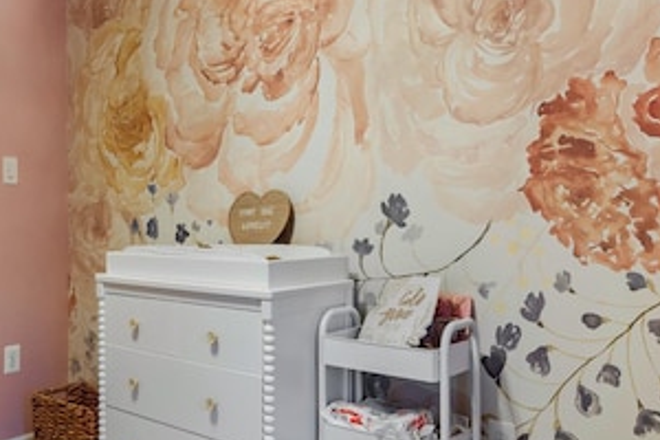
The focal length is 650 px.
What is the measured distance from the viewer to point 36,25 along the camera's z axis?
3.19m

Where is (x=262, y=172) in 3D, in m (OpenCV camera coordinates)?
(-0.26, -0.18, 2.55)

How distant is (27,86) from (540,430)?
271 centimetres

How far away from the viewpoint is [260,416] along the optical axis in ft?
6.09

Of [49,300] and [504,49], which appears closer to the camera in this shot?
[504,49]

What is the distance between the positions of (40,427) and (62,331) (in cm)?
53

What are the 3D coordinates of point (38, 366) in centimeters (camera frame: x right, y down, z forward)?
(-143, 72, 313)

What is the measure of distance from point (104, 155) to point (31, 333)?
3.07ft

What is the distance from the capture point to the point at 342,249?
229cm

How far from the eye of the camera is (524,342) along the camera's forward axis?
74.6 inches

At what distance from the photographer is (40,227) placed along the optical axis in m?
3.17

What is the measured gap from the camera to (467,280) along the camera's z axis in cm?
200

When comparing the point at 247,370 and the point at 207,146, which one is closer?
the point at 247,370

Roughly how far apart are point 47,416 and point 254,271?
1.60 meters

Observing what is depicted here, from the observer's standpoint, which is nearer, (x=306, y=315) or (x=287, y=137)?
(x=306, y=315)

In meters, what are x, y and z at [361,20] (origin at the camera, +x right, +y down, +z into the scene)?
(0.10, -0.66, 2.26)

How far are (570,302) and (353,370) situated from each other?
67 cm

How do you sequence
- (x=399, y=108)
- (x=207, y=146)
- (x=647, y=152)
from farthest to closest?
1. (x=207, y=146)
2. (x=399, y=108)
3. (x=647, y=152)

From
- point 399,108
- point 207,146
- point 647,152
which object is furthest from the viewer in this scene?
point 207,146

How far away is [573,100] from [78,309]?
2.51 m

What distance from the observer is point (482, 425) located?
6.44ft

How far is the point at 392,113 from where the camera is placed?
2.18 meters

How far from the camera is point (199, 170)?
2.77m
